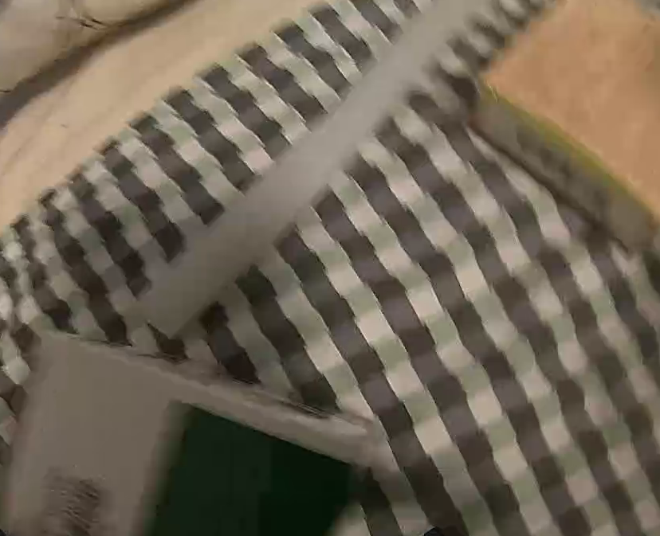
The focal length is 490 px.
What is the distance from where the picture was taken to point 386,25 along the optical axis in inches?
7.79

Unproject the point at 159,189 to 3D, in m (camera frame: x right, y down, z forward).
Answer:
(-0.067, -0.034, 0.190)

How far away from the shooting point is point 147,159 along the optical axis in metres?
0.195

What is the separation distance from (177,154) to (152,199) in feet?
0.073

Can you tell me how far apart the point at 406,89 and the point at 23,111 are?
0.207 metres

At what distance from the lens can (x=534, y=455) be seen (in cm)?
14.2

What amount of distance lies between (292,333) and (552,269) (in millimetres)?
94

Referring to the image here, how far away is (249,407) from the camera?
0.082m

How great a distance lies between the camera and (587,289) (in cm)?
15.6

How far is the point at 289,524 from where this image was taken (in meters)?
0.075

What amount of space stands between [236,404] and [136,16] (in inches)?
8.68

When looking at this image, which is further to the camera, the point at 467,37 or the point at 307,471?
the point at 467,37

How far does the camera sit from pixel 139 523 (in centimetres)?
7.6

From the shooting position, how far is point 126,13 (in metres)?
0.208

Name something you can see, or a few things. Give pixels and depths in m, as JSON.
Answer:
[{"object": "checked bedspread", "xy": [591, 479], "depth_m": 0.135}, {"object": "pale flat strip", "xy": [312, 160], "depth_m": 0.183}]

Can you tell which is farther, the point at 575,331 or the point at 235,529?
the point at 575,331

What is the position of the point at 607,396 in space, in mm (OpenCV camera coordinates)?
(96, 35, 143)
